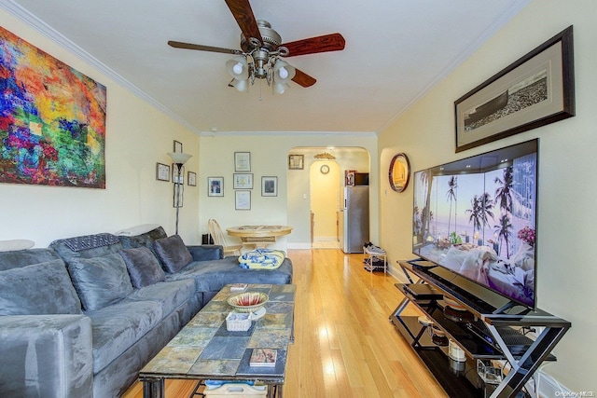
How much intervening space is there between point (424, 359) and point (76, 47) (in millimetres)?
3637

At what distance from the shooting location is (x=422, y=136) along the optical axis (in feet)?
10.6

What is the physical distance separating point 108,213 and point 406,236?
3503 mm

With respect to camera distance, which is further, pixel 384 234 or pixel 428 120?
pixel 384 234

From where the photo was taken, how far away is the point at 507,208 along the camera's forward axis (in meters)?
1.49

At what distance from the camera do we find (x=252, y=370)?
44.4 inches

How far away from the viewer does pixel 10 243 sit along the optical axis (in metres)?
1.69

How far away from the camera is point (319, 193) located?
7707 millimetres

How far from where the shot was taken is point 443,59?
2451 millimetres

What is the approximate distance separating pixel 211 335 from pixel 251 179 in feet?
12.7

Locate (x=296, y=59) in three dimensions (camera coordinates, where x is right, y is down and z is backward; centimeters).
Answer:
(-2, -124, -242)

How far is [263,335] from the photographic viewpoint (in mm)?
1412

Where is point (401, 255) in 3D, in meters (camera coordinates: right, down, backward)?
(1.46, 0.81, -3.88)

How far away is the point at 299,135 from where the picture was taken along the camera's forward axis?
5016 millimetres

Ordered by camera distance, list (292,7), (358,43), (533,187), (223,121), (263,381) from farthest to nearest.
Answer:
1. (223,121)
2. (358,43)
3. (292,7)
4. (533,187)
5. (263,381)

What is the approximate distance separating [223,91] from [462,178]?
8.57 ft

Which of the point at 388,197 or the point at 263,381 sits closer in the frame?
the point at 263,381

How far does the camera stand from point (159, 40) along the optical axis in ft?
7.12

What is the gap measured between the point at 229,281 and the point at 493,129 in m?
2.61

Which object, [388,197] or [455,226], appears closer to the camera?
[455,226]

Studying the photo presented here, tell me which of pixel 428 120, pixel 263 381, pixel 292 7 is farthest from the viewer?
pixel 428 120

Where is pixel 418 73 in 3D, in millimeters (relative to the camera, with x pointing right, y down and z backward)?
(1188, -1248, -2711)

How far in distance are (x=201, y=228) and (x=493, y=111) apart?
15.3 ft
